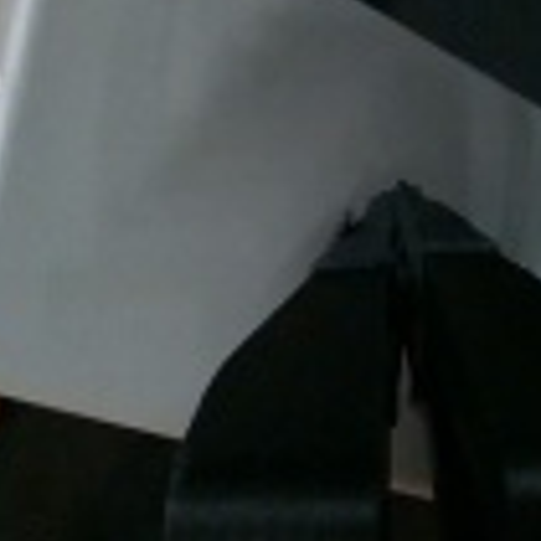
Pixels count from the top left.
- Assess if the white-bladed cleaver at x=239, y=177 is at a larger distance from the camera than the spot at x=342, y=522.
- yes
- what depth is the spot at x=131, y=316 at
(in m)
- 0.136 meters
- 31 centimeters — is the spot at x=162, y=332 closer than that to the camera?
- yes
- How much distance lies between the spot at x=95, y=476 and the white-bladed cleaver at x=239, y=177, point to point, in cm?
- 14.3 centimeters
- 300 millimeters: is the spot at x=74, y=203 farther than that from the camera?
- no
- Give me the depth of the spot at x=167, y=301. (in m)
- 0.138 meters
